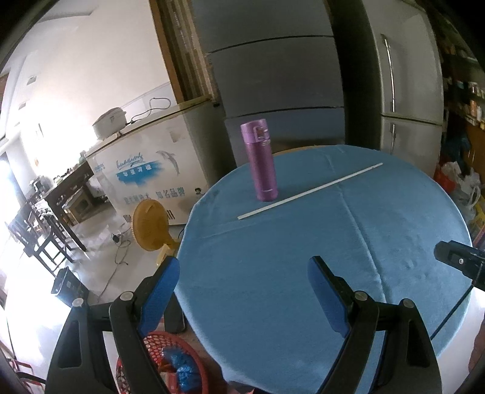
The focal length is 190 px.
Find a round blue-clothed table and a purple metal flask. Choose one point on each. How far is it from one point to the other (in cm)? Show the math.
Round blue-clothed table: pixel (303, 258), depth ≈ 34.8 cm
Purple metal flask: pixel (261, 161), depth ≈ 44.3 cm
Difference in the image plane ≈ 22.6 cm
Depth difference = 44.3 - 34.8 = 9.5 cm
Distance = sqrt(difference in the image plane^2 + depth difference^2) = sqrt(22.6^2 + 9.5^2) = 24.5 cm
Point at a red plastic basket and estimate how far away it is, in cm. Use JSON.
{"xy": [158, 348], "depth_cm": 32.6}
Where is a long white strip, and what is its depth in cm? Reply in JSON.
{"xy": [309, 191], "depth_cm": 50.3}
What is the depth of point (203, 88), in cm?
133.9
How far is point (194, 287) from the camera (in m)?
0.344
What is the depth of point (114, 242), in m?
1.523
